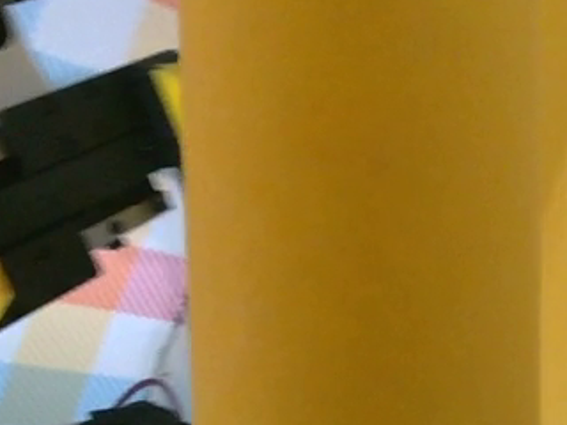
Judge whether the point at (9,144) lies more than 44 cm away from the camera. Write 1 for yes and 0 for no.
0

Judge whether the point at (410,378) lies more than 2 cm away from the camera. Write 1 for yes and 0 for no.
1

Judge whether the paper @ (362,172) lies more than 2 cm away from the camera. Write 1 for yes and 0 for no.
1

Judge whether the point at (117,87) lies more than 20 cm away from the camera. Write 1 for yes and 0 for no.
1

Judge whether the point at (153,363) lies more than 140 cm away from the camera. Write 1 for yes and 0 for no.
0

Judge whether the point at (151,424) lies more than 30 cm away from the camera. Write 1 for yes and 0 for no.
1

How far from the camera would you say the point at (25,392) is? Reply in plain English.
It's about 83.5 cm away.

